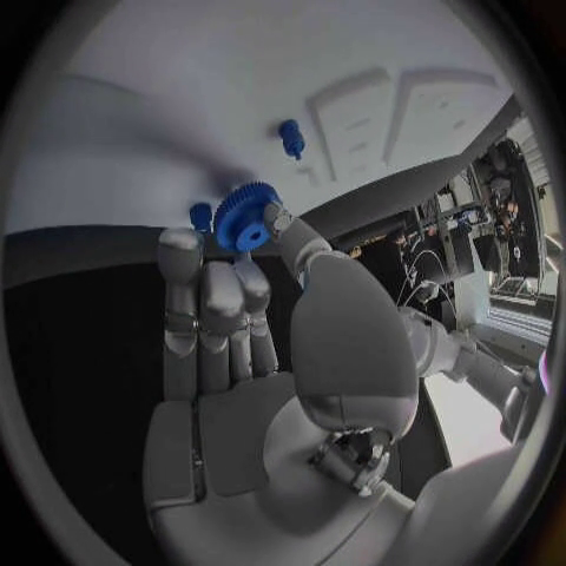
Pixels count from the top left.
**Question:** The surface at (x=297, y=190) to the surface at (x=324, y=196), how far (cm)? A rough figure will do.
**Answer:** 6 cm

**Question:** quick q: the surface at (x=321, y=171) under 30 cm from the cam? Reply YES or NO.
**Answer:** YES.

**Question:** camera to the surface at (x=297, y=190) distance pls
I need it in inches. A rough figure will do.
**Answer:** Its depth is about 7 in.

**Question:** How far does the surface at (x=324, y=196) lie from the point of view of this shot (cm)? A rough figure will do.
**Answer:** About 21 cm from the camera.

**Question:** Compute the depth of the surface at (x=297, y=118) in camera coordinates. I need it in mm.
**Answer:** Estimated at 83 mm.

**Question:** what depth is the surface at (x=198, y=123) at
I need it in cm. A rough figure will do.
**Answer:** Close to 6 cm.

